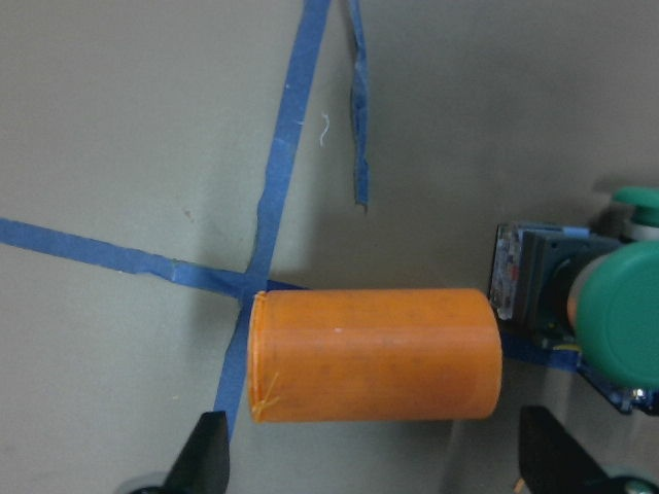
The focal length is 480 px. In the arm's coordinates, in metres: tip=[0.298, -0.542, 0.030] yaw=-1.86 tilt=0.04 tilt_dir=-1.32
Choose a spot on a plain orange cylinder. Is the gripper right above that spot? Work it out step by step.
Plain orange cylinder: pixel (376, 356)
Spot straight below the gripper: (369, 419)
Offset right in the picture ≈ 0.002 m
Offset up in the picture ≈ 0.024 m
Picture right, in the arm's axes = (cos(yaw), sin(yaw)) = (cos(-1.86), sin(-1.86)) = (-0.285, -0.958)
Picture up, in the arm's axes = (-sin(yaw), cos(yaw)) = (0.958, -0.285)
Move = offset right × picture right + offset up × picture up = 0.002 × (-0.285, -0.958) + 0.024 × (0.958, -0.285) = (0.022, -0.009) m
Target = tip + move = (0.298, -0.542) + (0.022, -0.009) = (0.320, -0.551) m
Distance to move = √(0.022² + (-0.009)²) = 0.024 m
Lined up (within 0.02 m)? 0.024 ≥ 0.02, so no
